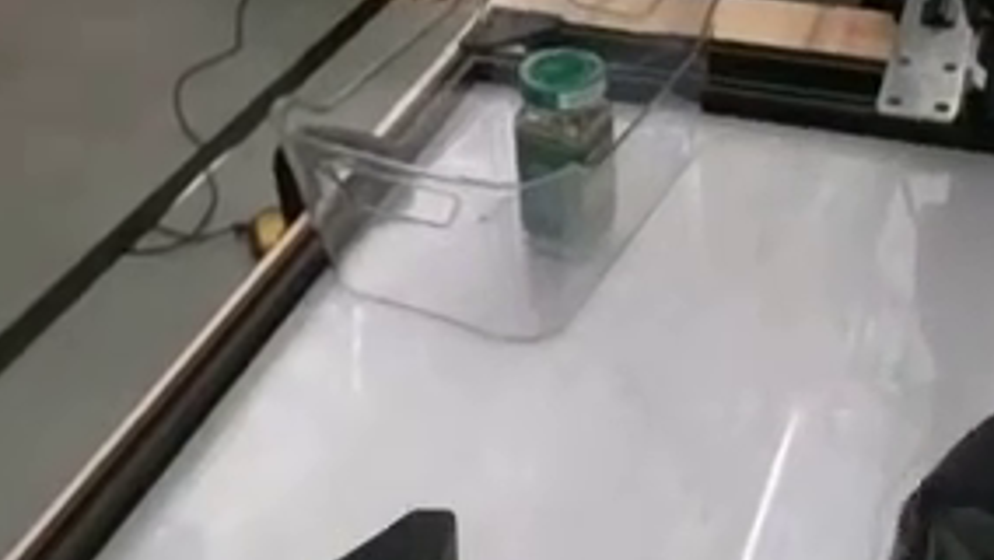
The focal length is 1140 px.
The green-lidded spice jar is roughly 49 mm across.
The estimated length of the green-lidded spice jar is 107 mm.
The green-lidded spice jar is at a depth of 592 mm.
